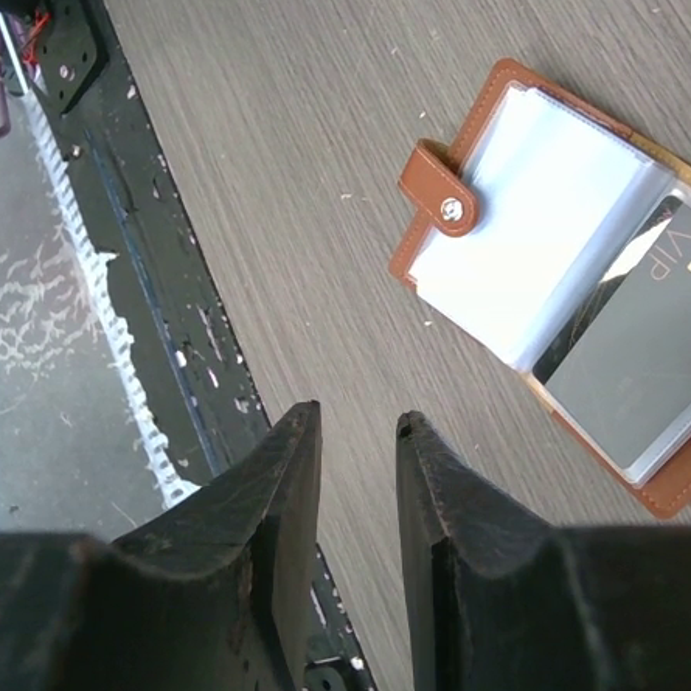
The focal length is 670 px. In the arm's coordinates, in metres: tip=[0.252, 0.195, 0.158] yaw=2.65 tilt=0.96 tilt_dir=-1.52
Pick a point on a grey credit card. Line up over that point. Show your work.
Grey credit card: at (680, 320)
Where the gripper would land: (573, 363)
Error right in the picture ≈ 0.039 m
Error up in the picture ≈ 0.018 m
Picture right, in the arm's axes = (cos(yaw), sin(yaw)) = (cos(2.65), sin(2.65)) = (-0.882, 0.472)
Picture up, in the arm's axes = (-sin(yaw), cos(yaw)) = (-0.472, -0.882)
Move = error right × picture right + error up × picture up = 0.039 × (-0.882, 0.472) + 0.018 × (-0.472, -0.882) = (-0.043, 0.003) m
New position = tip + move = (0.252, 0.195) + (-0.043, 0.003) = (0.209, 0.198) m
Length of the move = √((-0.043)² + 0.003²) = 0.043 m
Lined up to begin with (within 0.02 m)? 0.043 ≥ 0.02, so no
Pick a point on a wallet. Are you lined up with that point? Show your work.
Wallet: at (685, 424)
Where the gripper would land: (573, 363)
Error right in the picture ≈ 0.043 m
Error up in the picture ≈ -0.018 m
Picture right, in the arm's axes = (cos(yaw), sin(yaw)) = (cos(2.65), sin(2.65)) = (-0.882, 0.472)
Picture up, in the arm's axes = (-sin(yaw), cos(yaw)) = (-0.472, -0.882)
Move = error right × picture right + error up × picture up = 0.043 × (-0.882, 0.472) + (-0.018) × (-0.472, -0.882) = (-0.029, 0.036) m
New position = tip + move = (0.252, 0.195) + (-0.029, 0.036) = (0.223, 0.231) m
Length of the move = √((-0.029)² + 0.036²) = 0.046 m
Lined up (within 0.02 m)? 0.046 ≥ 0.02, so no
